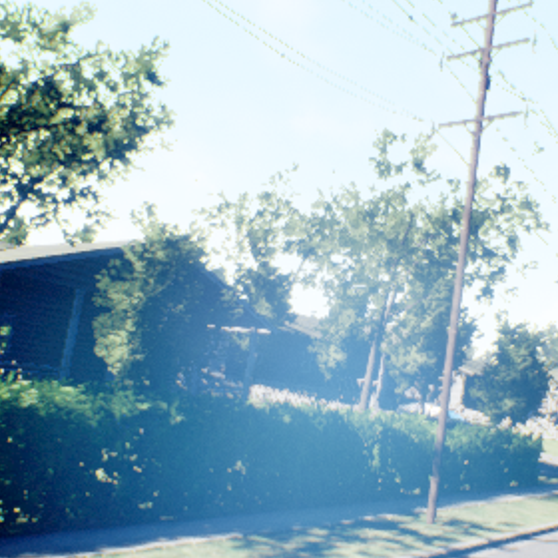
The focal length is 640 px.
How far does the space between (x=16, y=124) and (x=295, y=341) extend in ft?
112

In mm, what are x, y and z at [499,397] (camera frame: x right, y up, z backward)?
(9652, -5266, -26576)

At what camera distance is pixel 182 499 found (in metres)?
10.9

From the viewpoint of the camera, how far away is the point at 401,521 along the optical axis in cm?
1272

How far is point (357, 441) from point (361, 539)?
11.9 feet

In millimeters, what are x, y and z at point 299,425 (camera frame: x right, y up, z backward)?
(500, -3144, -13322)

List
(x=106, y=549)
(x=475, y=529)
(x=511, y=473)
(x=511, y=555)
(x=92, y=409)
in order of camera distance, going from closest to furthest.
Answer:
(x=106, y=549) < (x=92, y=409) < (x=511, y=555) < (x=475, y=529) < (x=511, y=473)

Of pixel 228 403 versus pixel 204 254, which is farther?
pixel 204 254

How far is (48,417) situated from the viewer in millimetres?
9339

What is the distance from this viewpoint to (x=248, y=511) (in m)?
12.0

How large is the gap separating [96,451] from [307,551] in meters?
3.55

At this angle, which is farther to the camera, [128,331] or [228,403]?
[128,331]

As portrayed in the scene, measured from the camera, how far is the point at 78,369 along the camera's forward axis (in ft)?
84.4

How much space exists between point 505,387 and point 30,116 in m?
20.7

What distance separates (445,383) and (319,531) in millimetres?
4218

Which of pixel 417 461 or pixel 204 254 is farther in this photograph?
pixel 204 254

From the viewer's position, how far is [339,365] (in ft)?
105

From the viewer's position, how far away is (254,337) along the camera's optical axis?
25.5m

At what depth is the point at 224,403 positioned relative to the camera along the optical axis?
38.9 feet

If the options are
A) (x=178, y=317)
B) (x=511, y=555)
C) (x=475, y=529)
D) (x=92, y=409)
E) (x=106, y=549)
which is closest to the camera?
(x=106, y=549)

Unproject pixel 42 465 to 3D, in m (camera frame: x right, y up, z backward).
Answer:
(-3.23, -2.65, -9.22)

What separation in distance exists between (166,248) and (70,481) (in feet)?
25.9

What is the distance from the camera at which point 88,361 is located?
1025 inches
